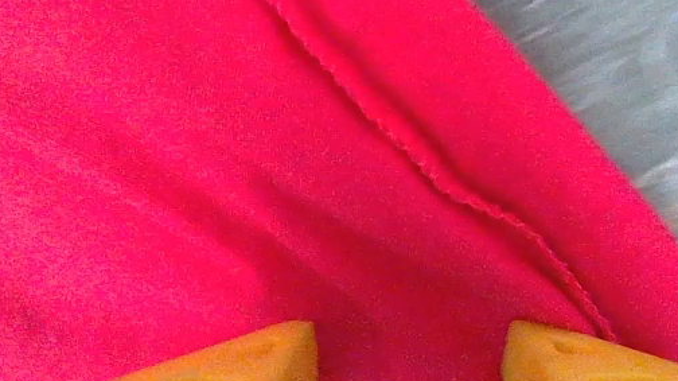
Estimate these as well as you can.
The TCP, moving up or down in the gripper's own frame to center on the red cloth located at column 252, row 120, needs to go 39 mm up.
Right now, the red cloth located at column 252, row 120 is 48 mm from the gripper tips.
